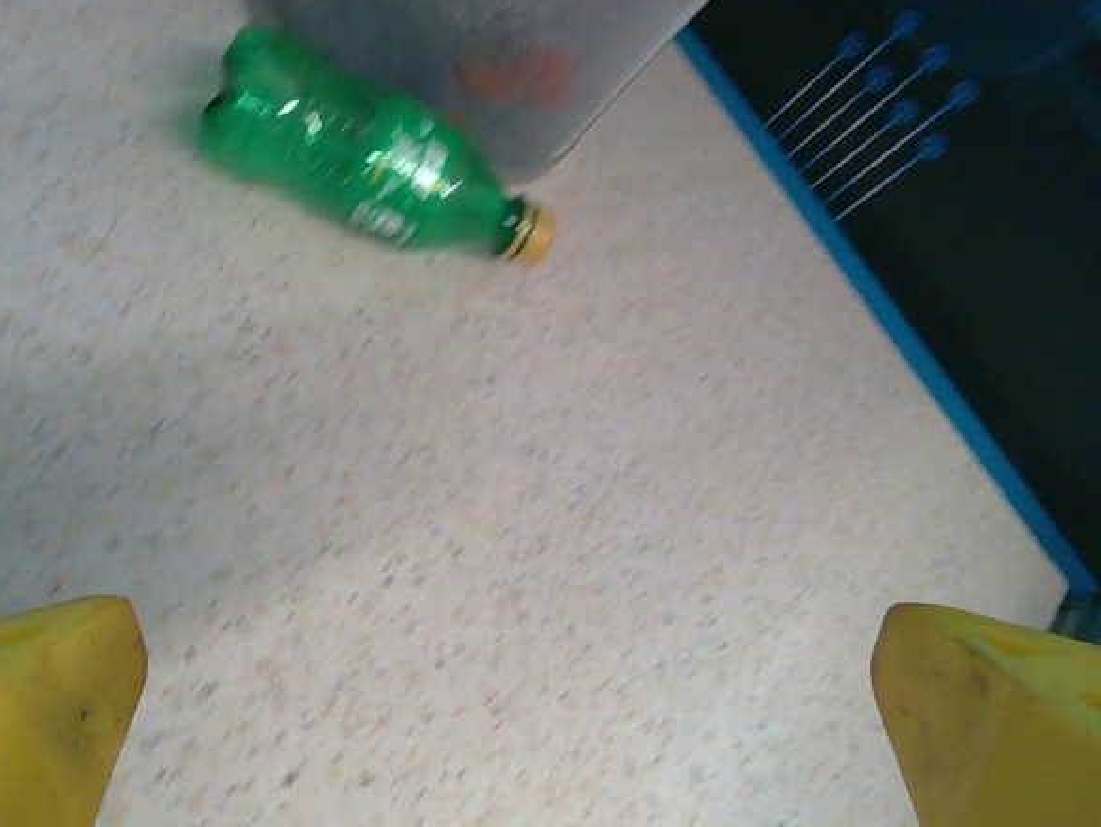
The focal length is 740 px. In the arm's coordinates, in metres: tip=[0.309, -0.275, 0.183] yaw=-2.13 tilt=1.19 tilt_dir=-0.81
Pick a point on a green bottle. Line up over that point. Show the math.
Green bottle: pixel (292, 122)
Where the gripper would land: (202, 790)
Error right in the picture ≈ -0.033 m (measured in the arm's xy plane; from this camera angle, the point appears right of the landing spot)
Error up in the picture ≈ 0.227 m
Picture right, in the arm's axes = (cos(yaw), sin(yaw)) = (cos(-2.13), sin(-2.13)) = (-0.531, -0.848)
Picture up, in the arm's axes = (-sin(yaw), cos(yaw)) = (0.848, -0.531)
Move = error right × picture right + error up × picture up = -0.033 × (-0.531, -0.848) + 0.227 × (0.848, -0.531) = (0.210, -0.093) m
Target = tip + move = (0.309, -0.275) + (0.210, -0.093) = (0.519, -0.368) m
Length of the move = √(0.210² + (-0.093)²) = 0.230 m
Lined up to begin with (within 0.02 m)? 0.230 ≥ 0.02, so no
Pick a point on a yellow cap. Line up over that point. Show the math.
Yellow cap: pixel (540, 226)
Where the gripper would land: (202, 790)
Error right in the picture ≈ 0.088 m
Error up in the picture ≈ 0.237 m
Picture right, in the arm's axes = (cos(yaw), sin(yaw)) = (cos(-2.13), sin(-2.13)) = (-0.531, -0.848)
Picture up, in the arm's axes = (-sin(yaw), cos(yaw)) = (0.848, -0.531)
Move = error right × picture right + error up × picture up = 0.088 × (-0.531, -0.848) + 0.237 × (0.848, -0.531) = (0.154, -0.200) m
Target = tip + move = (0.309, -0.275) + (0.154, -0.200) = (0.463, -0.475) m
Length of the move = √(0.154² + (-0.200)²) = 0.252 m
Lined up to begin with (within 0.02 m)? 0.252 ≥ 0.02, so no
